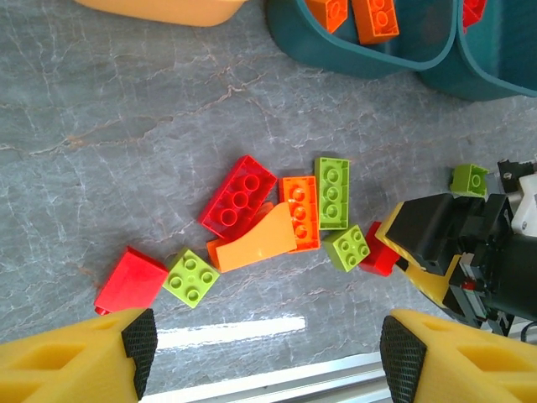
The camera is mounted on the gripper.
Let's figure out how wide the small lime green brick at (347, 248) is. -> 3.6 centimetres
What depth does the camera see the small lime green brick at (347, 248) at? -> 29.4 centimetres
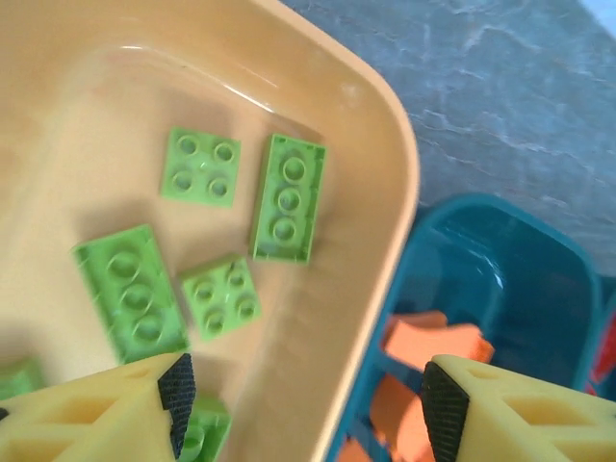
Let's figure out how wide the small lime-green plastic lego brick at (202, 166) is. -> 3.2 centimetres
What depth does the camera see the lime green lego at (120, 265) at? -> 16.7 centimetres
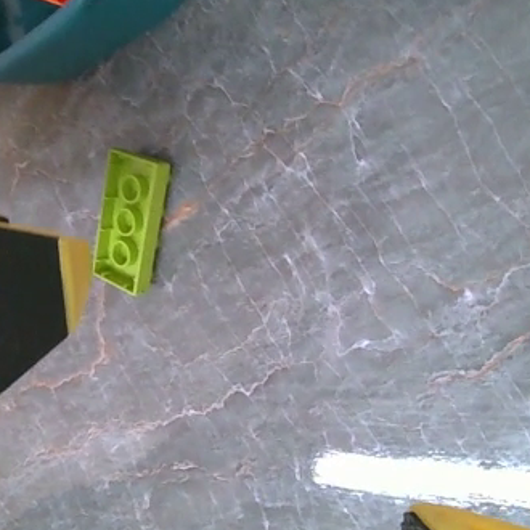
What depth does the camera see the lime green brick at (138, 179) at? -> 28.8 centimetres
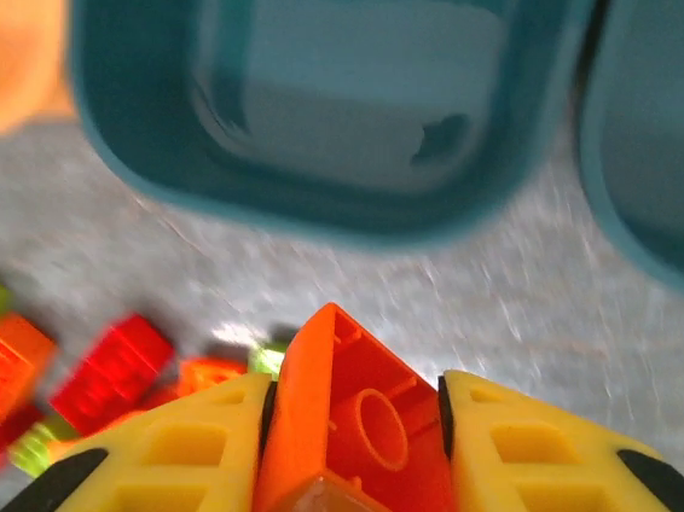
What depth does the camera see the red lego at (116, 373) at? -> 23.8 centimetres
